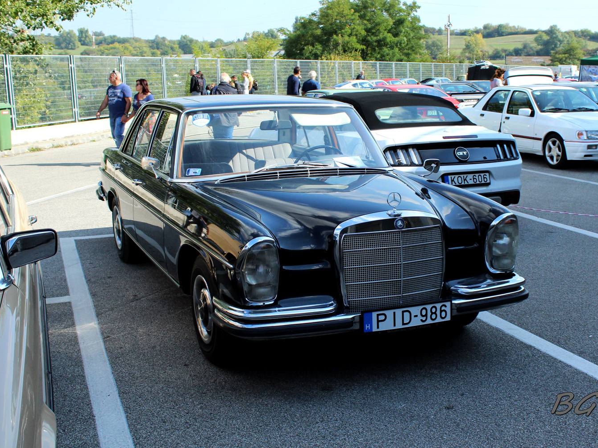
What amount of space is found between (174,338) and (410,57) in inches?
2468

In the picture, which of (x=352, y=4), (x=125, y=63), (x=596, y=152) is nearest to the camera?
(x=596, y=152)

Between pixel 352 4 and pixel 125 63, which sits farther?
pixel 352 4

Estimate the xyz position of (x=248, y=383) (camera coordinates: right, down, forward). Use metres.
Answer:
(-0.29, 0.92, 3.44)

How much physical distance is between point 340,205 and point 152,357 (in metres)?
1.54

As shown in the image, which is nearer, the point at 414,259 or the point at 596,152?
the point at 414,259

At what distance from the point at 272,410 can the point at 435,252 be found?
49.4 inches

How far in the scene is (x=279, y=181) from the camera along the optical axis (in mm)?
3966

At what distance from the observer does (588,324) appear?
13.8ft

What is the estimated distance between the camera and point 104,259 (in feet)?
19.6

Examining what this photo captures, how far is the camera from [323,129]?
4.66 metres

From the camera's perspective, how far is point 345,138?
465 centimetres

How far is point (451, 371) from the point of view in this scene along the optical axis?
11.7ft

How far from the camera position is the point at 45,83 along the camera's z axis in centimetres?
1701

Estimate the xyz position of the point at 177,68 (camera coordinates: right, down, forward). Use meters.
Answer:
(-4.68, -5.98, 23.08)

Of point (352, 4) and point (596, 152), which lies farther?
point (352, 4)

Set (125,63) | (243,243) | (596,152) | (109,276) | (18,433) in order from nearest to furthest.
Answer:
(18,433), (243,243), (109,276), (596,152), (125,63)

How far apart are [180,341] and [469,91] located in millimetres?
22261

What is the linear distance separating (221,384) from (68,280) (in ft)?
8.24

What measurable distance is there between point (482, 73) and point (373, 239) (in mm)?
38502

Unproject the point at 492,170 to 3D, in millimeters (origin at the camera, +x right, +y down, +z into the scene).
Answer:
(2184, -605, 6702)

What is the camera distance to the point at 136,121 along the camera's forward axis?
219 inches

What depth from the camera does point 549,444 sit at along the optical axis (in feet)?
9.12
